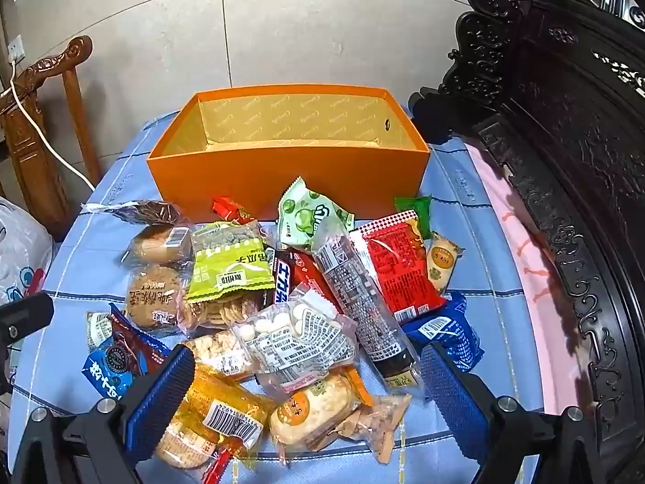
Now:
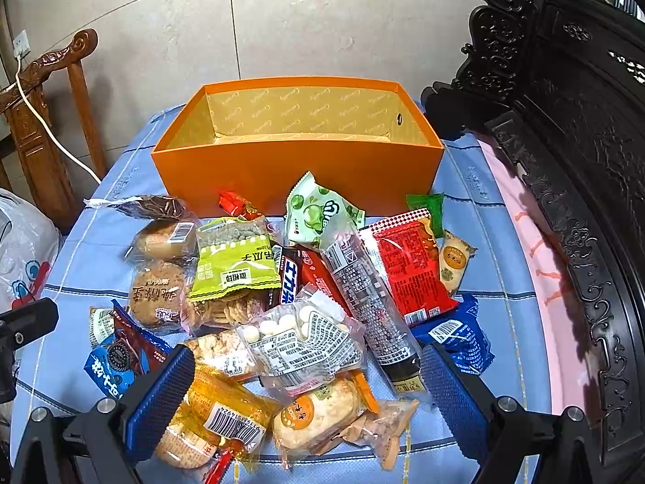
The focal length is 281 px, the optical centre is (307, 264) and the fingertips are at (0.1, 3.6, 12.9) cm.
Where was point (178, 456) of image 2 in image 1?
[177, 456]
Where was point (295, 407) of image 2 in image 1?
[291, 403]
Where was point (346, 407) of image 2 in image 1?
[340, 401]
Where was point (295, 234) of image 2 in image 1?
[287, 237]
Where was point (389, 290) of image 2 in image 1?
[379, 288]
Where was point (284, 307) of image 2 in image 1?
[278, 306]
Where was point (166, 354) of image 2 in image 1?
[164, 355]
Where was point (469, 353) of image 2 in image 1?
[458, 348]
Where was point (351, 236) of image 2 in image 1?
[342, 237]
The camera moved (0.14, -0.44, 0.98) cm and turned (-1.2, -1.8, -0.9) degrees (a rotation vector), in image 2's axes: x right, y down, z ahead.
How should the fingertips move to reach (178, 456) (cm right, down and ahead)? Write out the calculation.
Same point in image 1: (177, 456)
Lens distortion: too large to triangulate
Depth: about 18.0 cm
Right of the camera: about -11.1 cm
Down from the camera: about 16.5 cm
Offset = (right, down, depth) - fingertips = (-11.1, 16.5, 18.0) - (0.1, 3.6, 12.9) = (-11.2, 12.9, 5.1) cm
Is that point where the fingertips would close? no
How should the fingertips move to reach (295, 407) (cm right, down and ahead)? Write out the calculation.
Same point in image 1: (291, 403)
Lens distortion: large, but it has little effect on this depth
With the camera's turn undone = (291, 403) rotated by (1.2, 1.8, 0.9) degrees = (298, 395)
Parallax in y = 395 - 407 = -12 px
Pixels from centre = 395 - 264 = 131 px
Depth = (focal length * move down - pixels from centre * move ahead) / parallax = (281 * (-0.44) - 131 * 0.98) / (-12) = (-123.64 - 128.38) / (-12) = -252.02 / (-12) = 21.0 cm
Right of the camera: about -1.0 cm
Down from the camera: about 11.8 cm
Offset = (right, down, depth) - fingertips = (-1.0, 11.8, 21.0) - (0.1, 3.6, 12.9) = (-1.1, 8.2, 8.1) cm
Is that point where the fingertips would close? no
